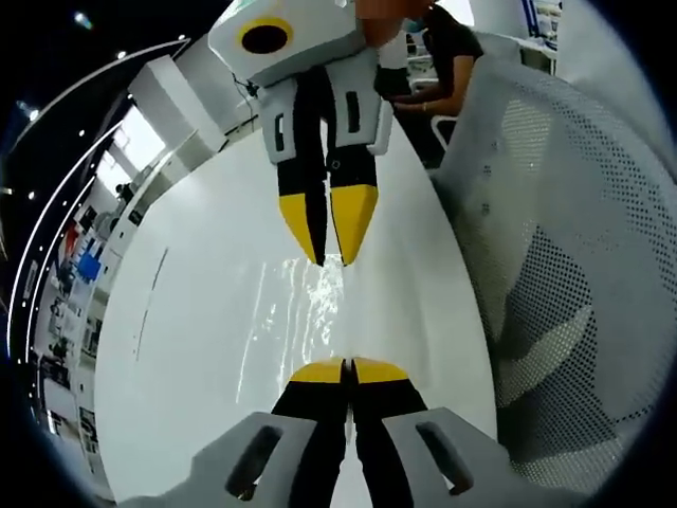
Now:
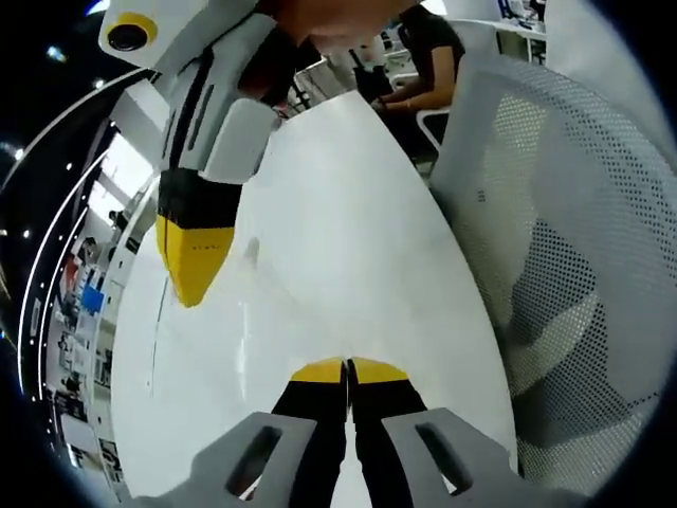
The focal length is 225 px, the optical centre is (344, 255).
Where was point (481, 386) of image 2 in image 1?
[465, 392]
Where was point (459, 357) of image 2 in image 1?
[445, 359]
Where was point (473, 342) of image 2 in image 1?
[461, 345]
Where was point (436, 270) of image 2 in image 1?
[431, 269]
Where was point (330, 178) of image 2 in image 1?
hidden
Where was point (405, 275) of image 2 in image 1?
[400, 271]
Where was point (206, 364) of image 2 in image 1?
[195, 342]
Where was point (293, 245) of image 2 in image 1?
hidden
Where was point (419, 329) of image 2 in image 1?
[407, 326]
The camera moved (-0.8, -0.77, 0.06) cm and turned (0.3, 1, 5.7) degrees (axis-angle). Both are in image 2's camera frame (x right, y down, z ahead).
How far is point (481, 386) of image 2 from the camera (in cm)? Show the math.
Match in image 1: (465, 392)
Lens distortion: too large to triangulate
Depth ≈ 13.0 cm
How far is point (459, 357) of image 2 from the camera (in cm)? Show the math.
Match in image 1: (445, 359)
Lens distortion: too large to triangulate
Depth ≈ 15.0 cm
